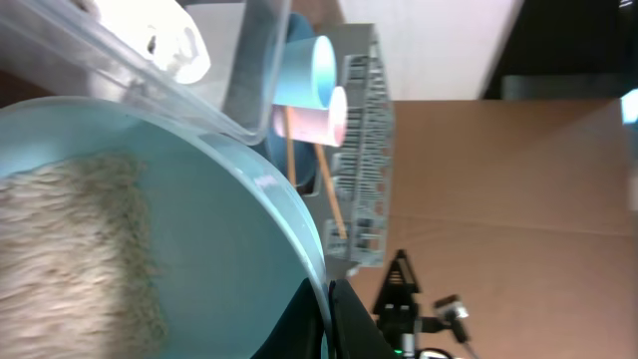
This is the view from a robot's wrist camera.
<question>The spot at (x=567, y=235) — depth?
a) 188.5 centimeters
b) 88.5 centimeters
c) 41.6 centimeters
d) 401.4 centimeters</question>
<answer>b)</answer>
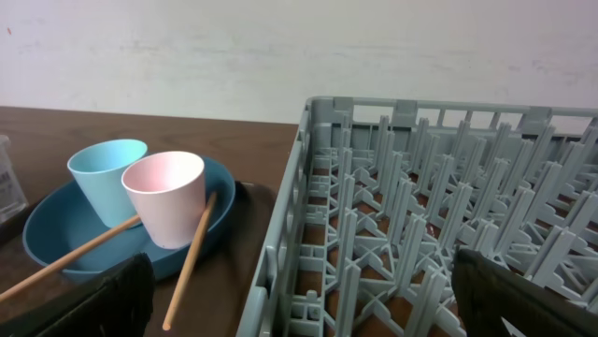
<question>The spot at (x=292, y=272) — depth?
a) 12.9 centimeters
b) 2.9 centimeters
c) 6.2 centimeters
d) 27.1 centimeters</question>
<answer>d)</answer>
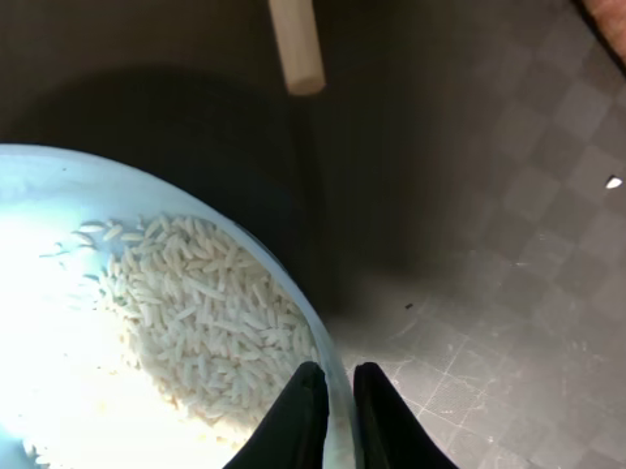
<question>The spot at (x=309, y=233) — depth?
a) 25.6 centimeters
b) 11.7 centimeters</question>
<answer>b)</answer>
